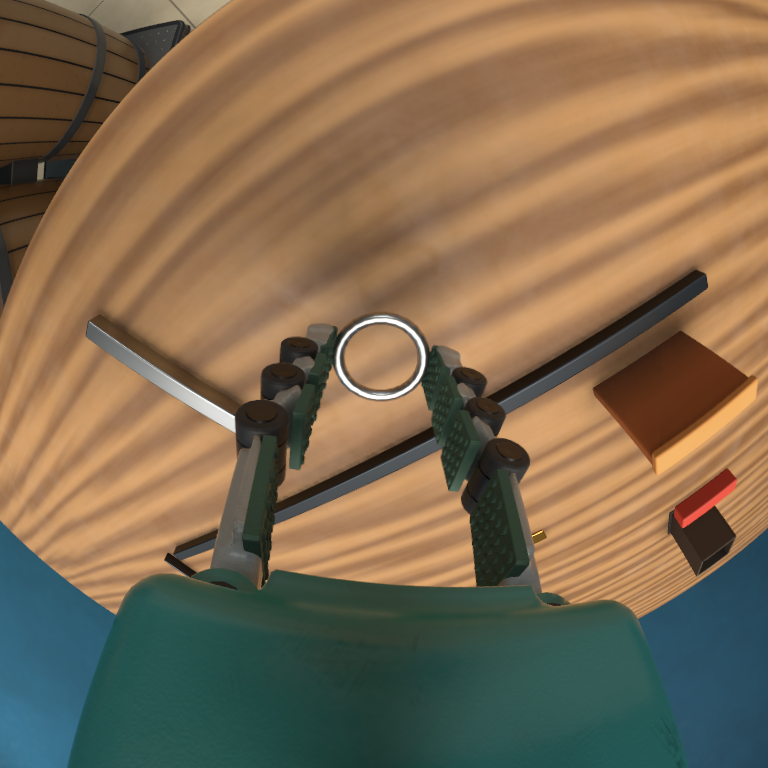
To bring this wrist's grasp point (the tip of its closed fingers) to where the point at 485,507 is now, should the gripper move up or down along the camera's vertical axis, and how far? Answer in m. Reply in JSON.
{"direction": "down", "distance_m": 0.038}

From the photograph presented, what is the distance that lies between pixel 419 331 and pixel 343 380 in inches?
1.67

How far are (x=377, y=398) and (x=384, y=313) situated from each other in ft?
0.139

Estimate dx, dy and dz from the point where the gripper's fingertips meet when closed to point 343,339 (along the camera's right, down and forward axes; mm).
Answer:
(-17, -16, 6)

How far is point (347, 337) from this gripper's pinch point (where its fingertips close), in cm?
2.4

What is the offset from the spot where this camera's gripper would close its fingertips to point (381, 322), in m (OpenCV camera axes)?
(0.000, -0.023, 0.003)

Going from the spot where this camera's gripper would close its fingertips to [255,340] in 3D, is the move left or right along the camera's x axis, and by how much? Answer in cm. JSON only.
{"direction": "left", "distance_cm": 8.4}

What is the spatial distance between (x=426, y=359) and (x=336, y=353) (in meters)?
0.041

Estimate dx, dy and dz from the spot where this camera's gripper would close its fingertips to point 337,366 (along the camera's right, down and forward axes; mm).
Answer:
(-20, -5, 13)

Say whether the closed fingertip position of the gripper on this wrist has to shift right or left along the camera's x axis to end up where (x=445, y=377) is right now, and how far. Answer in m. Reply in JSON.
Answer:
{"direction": "right", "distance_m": 0.025}

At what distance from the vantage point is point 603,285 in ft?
0.673

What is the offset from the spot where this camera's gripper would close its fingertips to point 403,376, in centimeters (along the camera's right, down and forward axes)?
(1.4, -0.1, 8.9)

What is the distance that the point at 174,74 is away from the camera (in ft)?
0.428

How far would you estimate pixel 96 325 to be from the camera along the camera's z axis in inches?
7.75

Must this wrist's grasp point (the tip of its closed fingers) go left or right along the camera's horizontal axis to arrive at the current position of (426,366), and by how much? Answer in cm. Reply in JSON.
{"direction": "right", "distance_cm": 2.1}

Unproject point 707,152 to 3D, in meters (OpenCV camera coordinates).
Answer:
(0.247, -0.177, 0.145)

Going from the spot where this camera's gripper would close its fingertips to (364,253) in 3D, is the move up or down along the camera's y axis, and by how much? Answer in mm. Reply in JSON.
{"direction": "up", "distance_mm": 73}

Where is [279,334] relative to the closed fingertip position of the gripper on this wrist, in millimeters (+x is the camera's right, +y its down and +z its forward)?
(-67, -29, 72)

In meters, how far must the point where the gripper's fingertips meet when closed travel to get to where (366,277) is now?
0.082

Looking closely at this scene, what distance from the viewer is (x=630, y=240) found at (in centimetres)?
18.8
